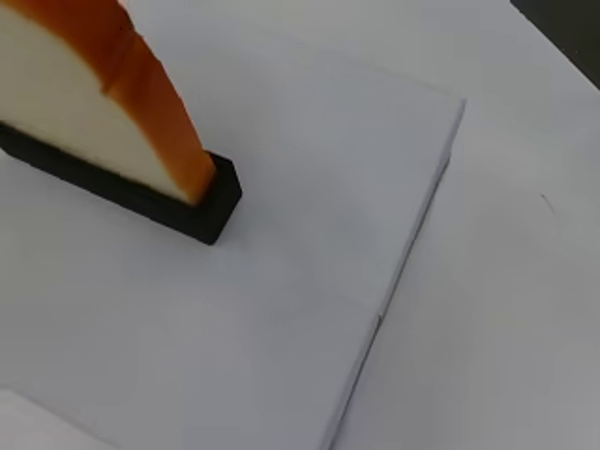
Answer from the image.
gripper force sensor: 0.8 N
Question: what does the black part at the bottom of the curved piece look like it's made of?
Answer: probably plastic or rubber

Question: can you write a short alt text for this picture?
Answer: an orange and cream piece with a black base in front of a plain pale surface.

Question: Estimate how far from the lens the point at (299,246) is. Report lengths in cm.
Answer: About 26.6 cm

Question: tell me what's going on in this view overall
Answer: it's a close view of pale, whitish surfaces, with a straight edge running down the right side of one of them. a curved orange and cream piece with a black base pokes in from the upper left. there's also a dark patch in the top right corner.

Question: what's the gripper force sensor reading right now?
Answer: the gripper force sensor reads 0.8 N.

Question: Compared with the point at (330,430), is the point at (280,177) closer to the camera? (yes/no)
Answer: No

